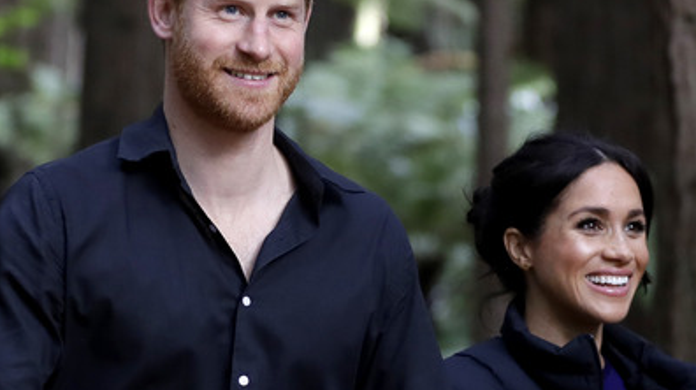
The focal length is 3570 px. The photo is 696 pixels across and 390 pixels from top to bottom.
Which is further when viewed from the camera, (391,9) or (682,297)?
(391,9)

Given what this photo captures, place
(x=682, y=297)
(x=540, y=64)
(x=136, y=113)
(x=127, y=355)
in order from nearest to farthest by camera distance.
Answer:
(x=127, y=355), (x=682, y=297), (x=136, y=113), (x=540, y=64)

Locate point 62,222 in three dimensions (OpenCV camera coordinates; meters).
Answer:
(-0.53, 0.05, 6.68)

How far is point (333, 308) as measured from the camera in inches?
272

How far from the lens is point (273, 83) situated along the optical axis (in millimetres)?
6861

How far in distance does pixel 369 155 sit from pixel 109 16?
36.2 ft

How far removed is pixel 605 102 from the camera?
23475 millimetres

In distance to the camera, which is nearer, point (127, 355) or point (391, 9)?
point (127, 355)

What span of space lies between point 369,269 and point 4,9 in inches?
1391

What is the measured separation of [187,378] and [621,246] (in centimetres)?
216

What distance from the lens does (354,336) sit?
22.8 ft

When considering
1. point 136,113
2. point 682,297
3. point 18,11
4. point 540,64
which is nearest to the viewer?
point 682,297

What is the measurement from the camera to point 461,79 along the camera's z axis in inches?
1440

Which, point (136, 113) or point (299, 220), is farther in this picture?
point (136, 113)

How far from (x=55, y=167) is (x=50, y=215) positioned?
216 millimetres

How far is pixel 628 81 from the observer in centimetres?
2349

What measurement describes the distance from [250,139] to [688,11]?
736 centimetres

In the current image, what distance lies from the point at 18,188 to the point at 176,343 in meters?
0.44

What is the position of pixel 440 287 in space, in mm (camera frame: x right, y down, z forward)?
(892, 892, 34496)

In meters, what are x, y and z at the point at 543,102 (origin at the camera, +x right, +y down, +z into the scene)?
(2.25, -1.06, 41.07)

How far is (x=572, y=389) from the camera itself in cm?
829

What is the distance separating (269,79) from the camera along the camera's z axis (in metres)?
6.86

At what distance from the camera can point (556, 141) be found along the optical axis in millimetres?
8900
